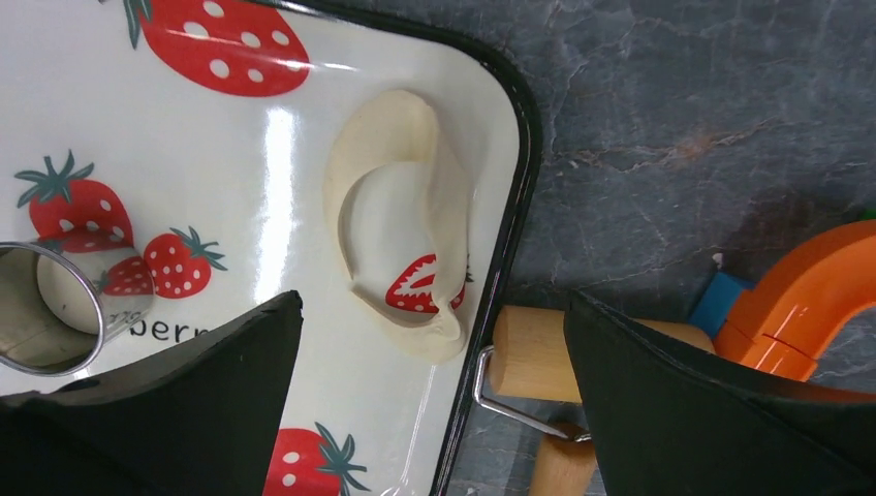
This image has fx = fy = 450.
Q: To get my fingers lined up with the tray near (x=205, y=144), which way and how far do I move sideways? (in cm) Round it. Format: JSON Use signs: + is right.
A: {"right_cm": -10}
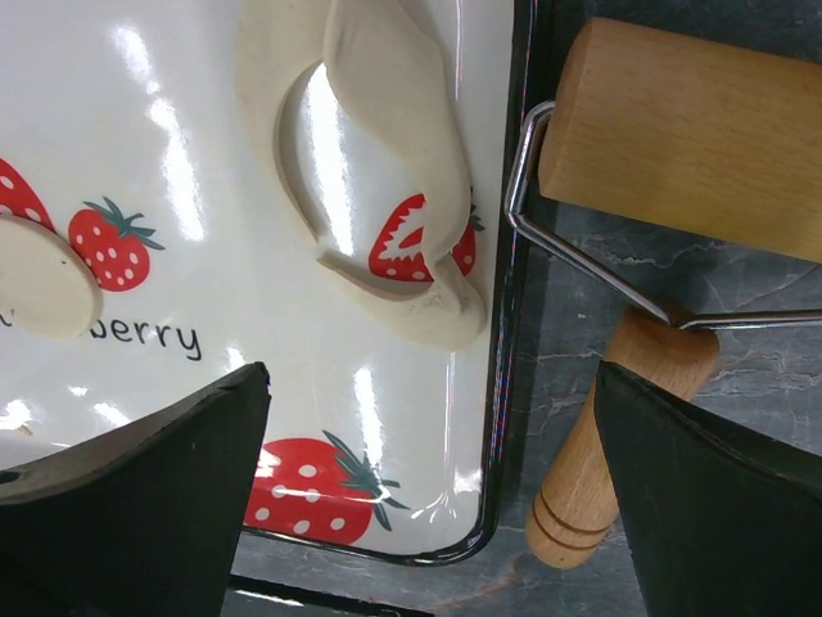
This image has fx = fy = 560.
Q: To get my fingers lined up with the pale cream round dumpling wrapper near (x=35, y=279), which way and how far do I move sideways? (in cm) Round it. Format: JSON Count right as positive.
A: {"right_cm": -16}
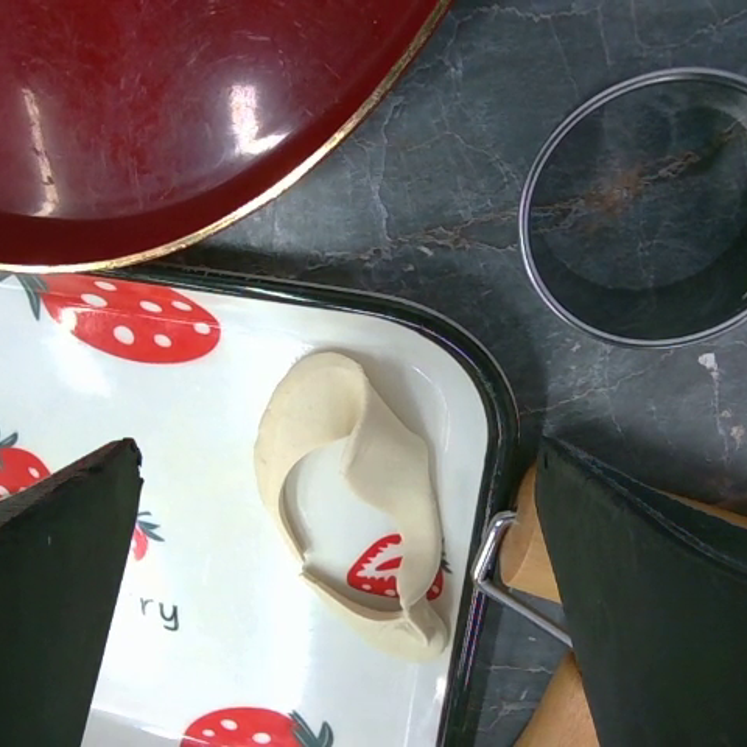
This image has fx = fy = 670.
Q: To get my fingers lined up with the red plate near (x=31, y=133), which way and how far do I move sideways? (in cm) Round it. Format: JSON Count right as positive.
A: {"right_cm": -10}
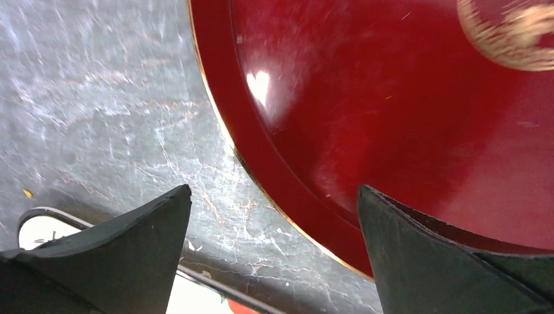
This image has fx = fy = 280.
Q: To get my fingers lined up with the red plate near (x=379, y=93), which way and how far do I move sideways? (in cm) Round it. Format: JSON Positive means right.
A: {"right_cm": 5}
